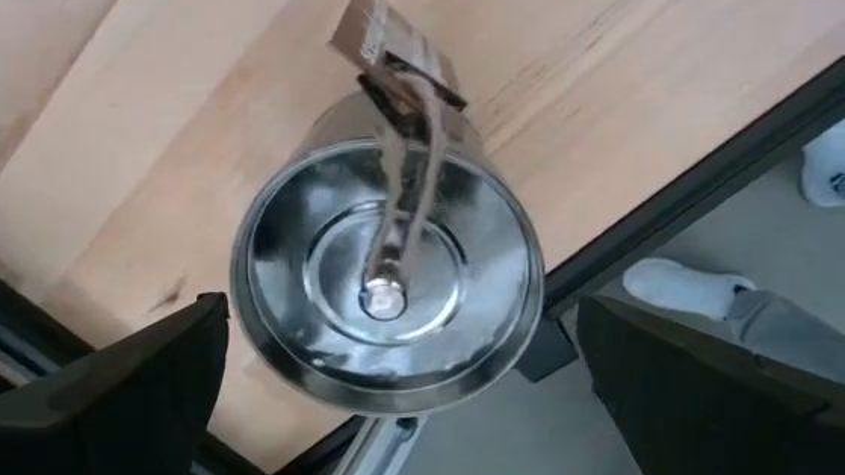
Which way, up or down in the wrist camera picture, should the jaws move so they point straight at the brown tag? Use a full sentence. In the gripper's camera frame, the direction toward the brown tag is up.
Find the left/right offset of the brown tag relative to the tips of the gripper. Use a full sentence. Lining my fingers up with the brown tag takes a sideways move of 6 mm to the left.
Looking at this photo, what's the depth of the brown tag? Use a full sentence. The distance between the camera and the brown tag comes out to 108 mm.
